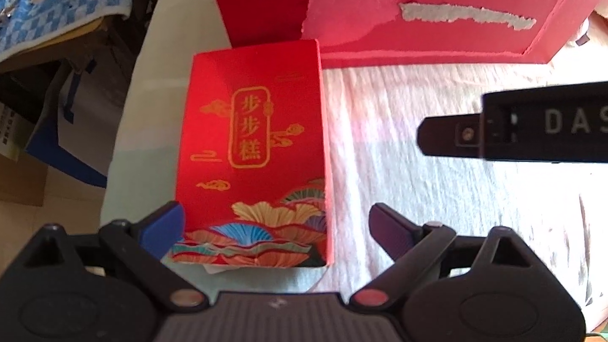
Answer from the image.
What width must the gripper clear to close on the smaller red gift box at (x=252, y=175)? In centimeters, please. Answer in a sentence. Side to side, the width of the smaller red gift box at (x=252, y=175) is about 8.3 cm.
